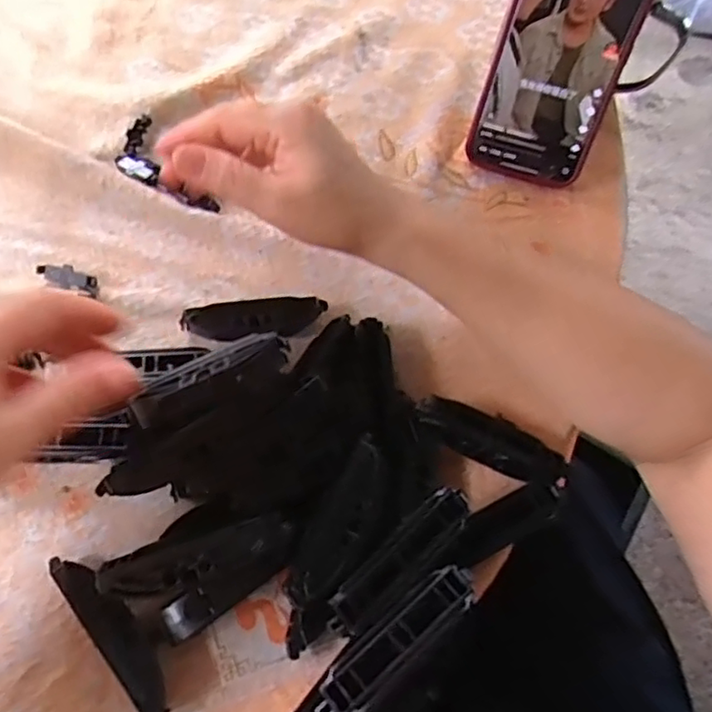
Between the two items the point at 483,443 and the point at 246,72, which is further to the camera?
the point at 246,72

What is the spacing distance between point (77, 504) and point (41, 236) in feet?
0.544

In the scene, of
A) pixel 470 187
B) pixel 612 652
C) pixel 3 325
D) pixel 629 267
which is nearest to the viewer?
pixel 3 325

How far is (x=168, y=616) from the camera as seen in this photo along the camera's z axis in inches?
11.51

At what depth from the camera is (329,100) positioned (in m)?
0.438

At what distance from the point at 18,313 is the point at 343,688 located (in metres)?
0.194

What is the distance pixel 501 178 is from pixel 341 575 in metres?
0.271

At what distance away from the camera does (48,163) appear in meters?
0.381

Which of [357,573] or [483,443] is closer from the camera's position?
[357,573]

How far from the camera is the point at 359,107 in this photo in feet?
1.428

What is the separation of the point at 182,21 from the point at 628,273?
116.4cm

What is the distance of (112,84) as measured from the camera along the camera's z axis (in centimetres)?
42.0

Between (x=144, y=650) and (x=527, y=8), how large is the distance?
39.2 centimetres

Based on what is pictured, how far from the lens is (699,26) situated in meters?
1.060

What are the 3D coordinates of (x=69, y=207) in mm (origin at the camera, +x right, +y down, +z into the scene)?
(-180, -93, 378)

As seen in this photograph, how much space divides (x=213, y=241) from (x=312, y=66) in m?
0.166

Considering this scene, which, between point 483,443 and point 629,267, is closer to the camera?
point 483,443

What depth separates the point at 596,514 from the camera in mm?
560

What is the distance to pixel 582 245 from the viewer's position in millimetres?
389

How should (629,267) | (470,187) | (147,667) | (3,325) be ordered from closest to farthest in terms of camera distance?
(3,325)
(147,667)
(470,187)
(629,267)

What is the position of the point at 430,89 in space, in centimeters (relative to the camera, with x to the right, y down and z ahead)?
(5.3, -19.0, 44.5)

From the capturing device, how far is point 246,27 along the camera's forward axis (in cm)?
46.0

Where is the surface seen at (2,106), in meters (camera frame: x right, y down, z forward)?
(-0.243, -0.171, 0.405)
